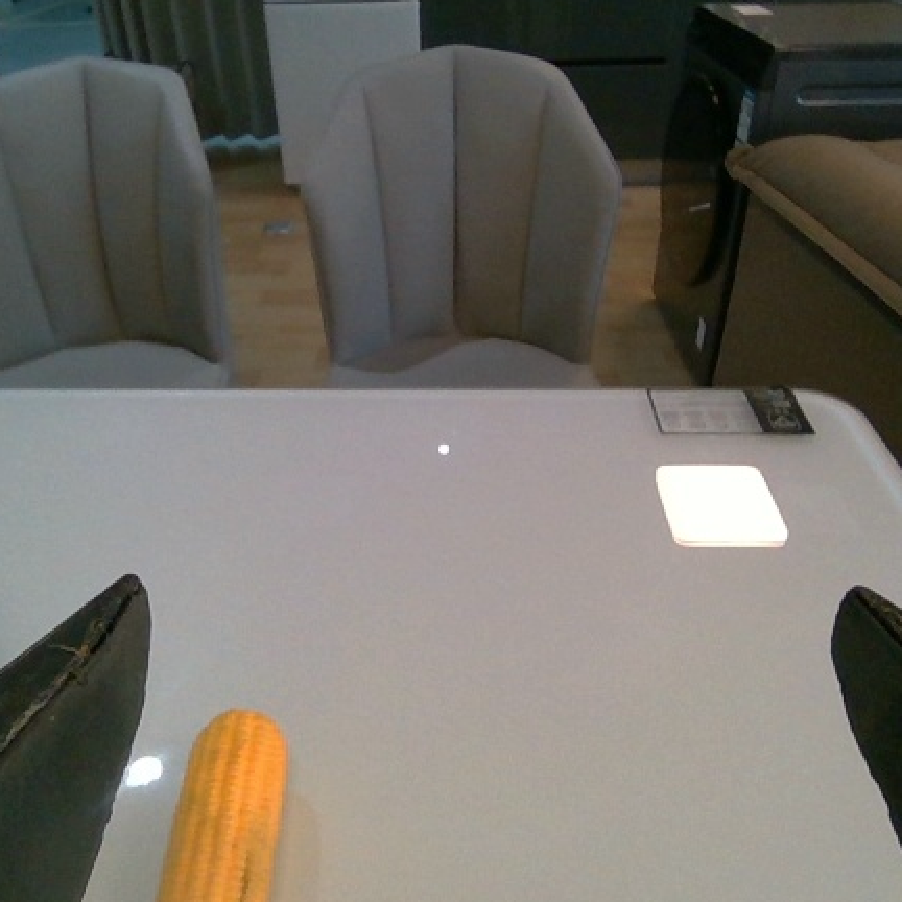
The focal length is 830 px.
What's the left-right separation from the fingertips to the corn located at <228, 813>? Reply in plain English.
Measured sideways from the fingers, the position of the corn located at <228, 813> is 9.7 centimetres to the left.
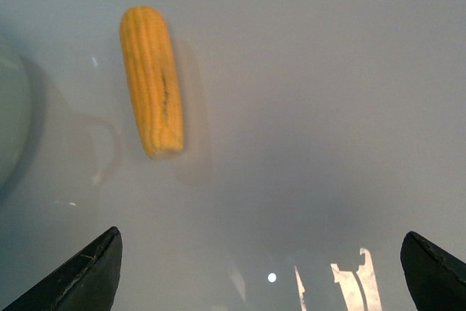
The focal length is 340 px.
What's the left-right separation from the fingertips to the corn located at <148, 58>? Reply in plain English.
Measured sideways from the fingers, the position of the corn located at <148, 58> is 8.8 centimetres to the left.
